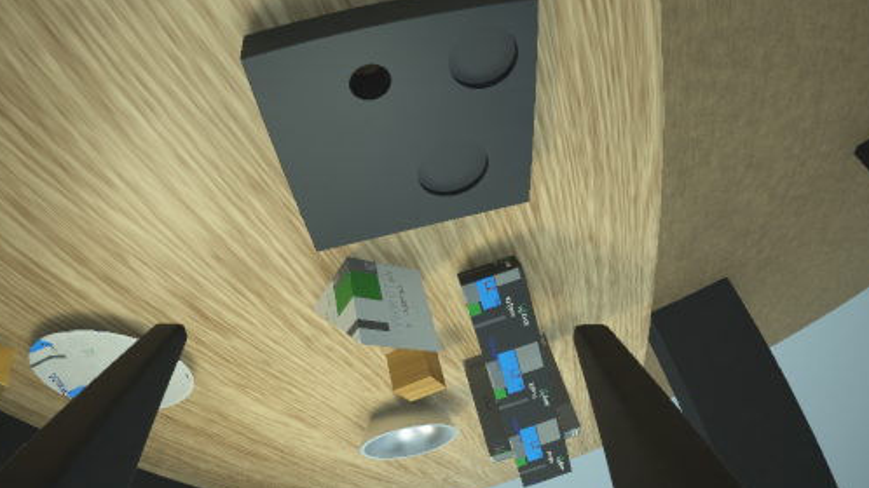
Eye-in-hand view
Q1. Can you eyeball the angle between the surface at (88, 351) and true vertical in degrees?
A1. 90°

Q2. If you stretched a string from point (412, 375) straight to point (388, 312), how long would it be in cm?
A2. 13 centimeters

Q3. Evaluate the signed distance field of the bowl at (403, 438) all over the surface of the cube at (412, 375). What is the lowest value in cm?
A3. 7 centimeters

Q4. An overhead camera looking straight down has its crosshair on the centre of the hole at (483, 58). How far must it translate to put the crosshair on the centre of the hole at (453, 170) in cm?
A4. 7 centimeters

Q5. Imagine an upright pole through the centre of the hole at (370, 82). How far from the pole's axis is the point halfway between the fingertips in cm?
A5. 4 centimeters

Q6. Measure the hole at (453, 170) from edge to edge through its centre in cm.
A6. 4 centimeters

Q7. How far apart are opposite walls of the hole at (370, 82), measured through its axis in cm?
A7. 2 centimeters

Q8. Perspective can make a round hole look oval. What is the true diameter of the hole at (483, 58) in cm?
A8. 3 centimeters

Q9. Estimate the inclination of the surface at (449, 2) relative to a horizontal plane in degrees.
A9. 89°

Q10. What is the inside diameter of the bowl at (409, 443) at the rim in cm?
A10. 11 centimeters

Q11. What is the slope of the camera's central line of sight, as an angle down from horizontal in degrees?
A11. 38°

